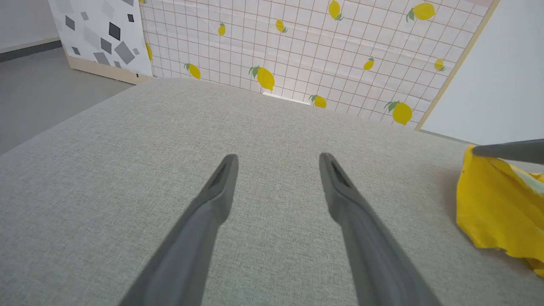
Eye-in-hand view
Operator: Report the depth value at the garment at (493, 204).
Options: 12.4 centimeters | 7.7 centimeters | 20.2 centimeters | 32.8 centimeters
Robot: 20.2 centimeters
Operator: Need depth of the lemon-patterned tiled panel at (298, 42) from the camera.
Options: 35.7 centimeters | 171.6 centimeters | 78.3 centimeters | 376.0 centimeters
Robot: 78.3 centimeters
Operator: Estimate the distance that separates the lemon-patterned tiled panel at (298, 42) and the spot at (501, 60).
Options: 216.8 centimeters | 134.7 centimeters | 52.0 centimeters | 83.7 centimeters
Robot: 83.7 centimeters
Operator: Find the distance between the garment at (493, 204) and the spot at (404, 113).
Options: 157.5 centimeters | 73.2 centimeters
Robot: 73.2 centimeters
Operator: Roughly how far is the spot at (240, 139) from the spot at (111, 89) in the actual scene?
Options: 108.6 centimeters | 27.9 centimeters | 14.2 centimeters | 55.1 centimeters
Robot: 108.6 centimeters
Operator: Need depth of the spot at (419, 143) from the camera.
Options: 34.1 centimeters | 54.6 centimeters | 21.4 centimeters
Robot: 34.1 centimeters
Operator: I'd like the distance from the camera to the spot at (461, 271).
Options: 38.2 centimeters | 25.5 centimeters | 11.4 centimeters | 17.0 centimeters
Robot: 17.0 centimeters
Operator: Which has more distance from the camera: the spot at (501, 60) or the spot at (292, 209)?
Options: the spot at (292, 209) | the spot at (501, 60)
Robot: the spot at (501, 60)
